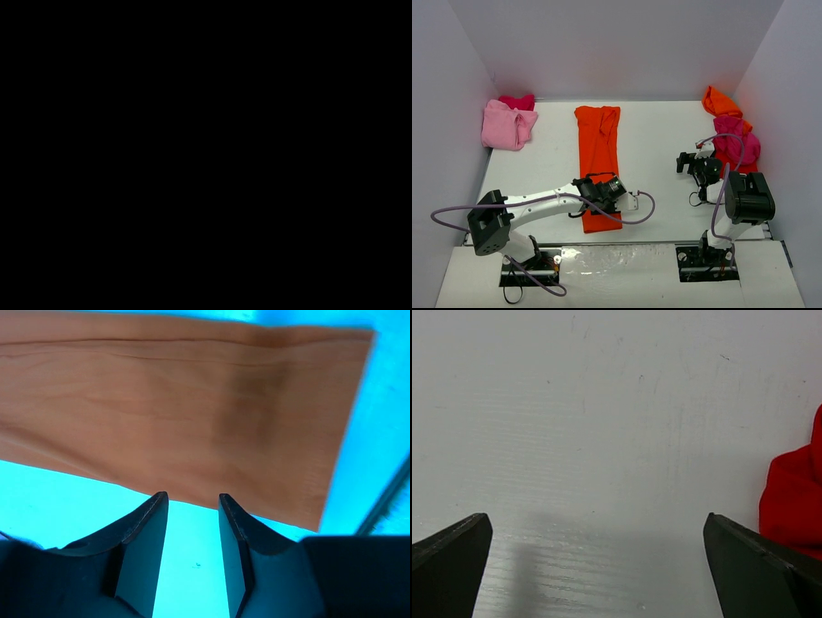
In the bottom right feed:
How far is the table at pixel 579,393 from me, looking through this camera?
1. 18.3 inches
2. 8.5 inches
Answer: 2
Is the point at 713,554 out past 7 inches from the camera?
1. Yes
2. No
Answer: 2
Checking: how far is the point at 591,519 from my camera right now?
1. 50.2 inches
2. 26.3 inches
3. 13.7 inches
4. 7.2 inches
Answer: 4
Distance from camera: which is greater, the point at 720,574 or the point at 483,396?
1. the point at 720,574
2. the point at 483,396
Answer: 2
Length of the straight line joining the point at 713,554 and the table at pixel 579,393?
1. 4.9 inches
2. 2.7 inches
Answer: 1
